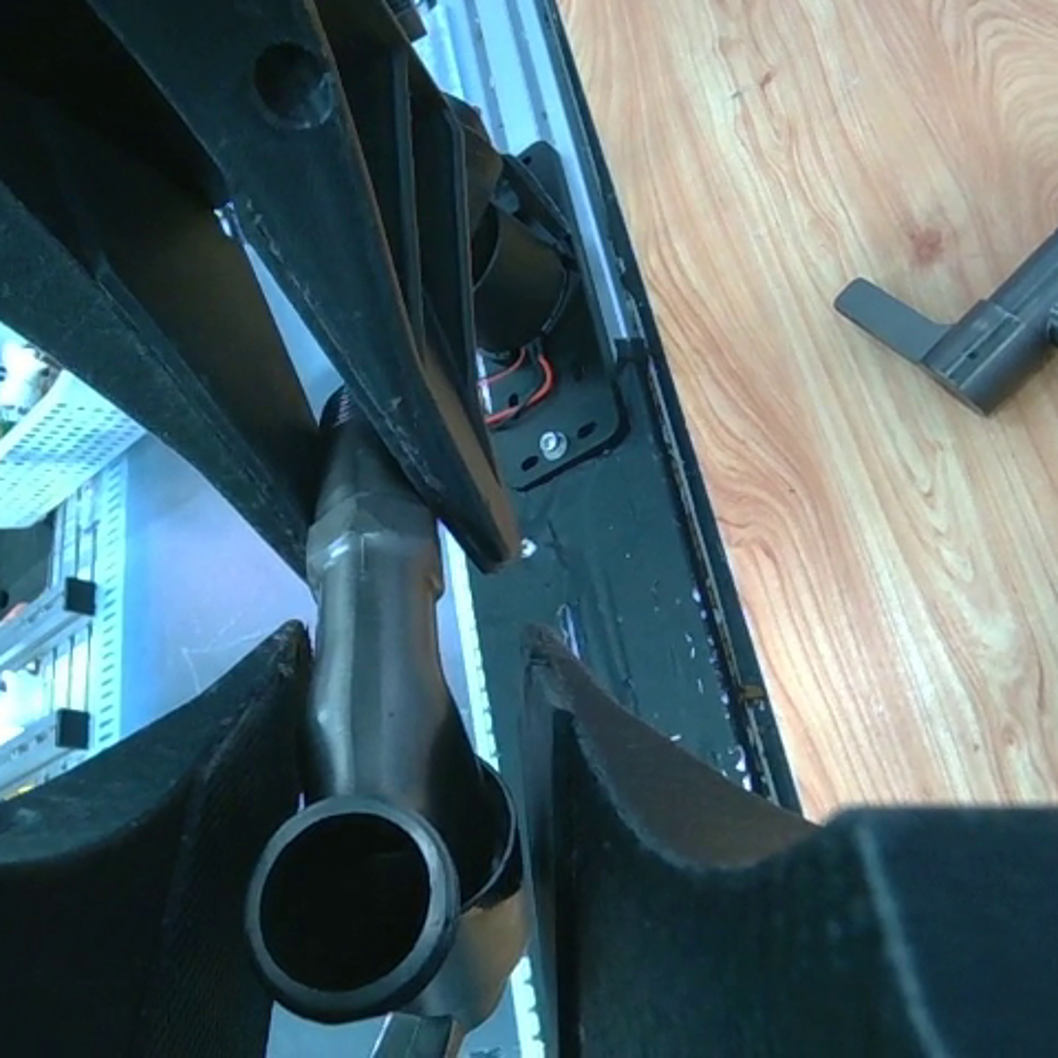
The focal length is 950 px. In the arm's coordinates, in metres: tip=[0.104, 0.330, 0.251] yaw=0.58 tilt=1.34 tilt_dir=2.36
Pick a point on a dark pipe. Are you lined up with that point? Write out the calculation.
Dark pipe: pixel (1045, 309)
Spot straight below the gripper: (919, 792)
Offset right in the image ≈ 0.074 m
Offset up in the image ≈ 0.145 m
Image right, in the arm's axes = (cos(yaw), sin(yaw)) = (cos(0.58), sin(0.58)) = (0.836, 0.548)
Image up, in the arm's axes = (-sin(yaw), cos(yaw)) = (-0.548, 0.836)
Move = offset right × image right + offset up × image up = 0.074 × (0.836, 0.548) + 0.145 × (-0.548, 0.836) = (-0.018, 0.162) m
Target = tip + move = (0.104, 0.330) + (-0.018, 0.162) = (0.086, 0.492) m
Length of the move = √((-0.018)² + 0.162²) = 0.163 m
Lined up (within 0.02 m)? 0.163 ≥ 0.02, so no
